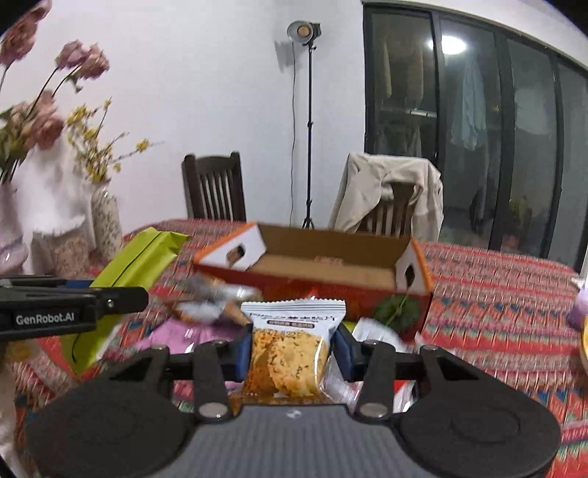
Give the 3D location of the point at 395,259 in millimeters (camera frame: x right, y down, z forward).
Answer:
(198, -12, 513)

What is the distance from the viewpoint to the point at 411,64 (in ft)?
5.16

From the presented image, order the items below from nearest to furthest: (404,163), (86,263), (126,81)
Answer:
(86,263) → (126,81) → (404,163)

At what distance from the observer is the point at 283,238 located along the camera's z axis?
565mm

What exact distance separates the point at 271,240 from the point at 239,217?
2.594 ft

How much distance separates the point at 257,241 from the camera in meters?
0.57

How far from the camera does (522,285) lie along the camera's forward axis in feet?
1.47

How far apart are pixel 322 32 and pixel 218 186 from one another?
59.20 inches

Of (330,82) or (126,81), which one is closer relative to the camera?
(126,81)

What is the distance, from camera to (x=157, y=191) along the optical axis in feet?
2.70

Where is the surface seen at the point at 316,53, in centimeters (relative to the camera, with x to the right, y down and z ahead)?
(15.3, -152.2, 152.9)

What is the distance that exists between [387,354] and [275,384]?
1.86 inches

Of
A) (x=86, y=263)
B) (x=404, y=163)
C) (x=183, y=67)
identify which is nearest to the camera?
(x=86, y=263)

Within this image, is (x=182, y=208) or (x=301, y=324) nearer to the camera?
(x=301, y=324)

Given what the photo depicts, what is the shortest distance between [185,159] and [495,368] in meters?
1.06

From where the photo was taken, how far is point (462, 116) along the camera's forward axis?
1.81 meters

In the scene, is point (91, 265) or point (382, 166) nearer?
point (91, 265)

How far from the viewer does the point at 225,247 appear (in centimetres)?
45.8

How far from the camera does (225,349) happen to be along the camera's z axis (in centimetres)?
9.8

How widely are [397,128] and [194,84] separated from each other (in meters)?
1.61

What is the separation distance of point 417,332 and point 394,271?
23.6cm

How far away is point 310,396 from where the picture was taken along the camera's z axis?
0.10m

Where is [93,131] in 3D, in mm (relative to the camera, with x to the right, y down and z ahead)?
(-435, -290, 416)
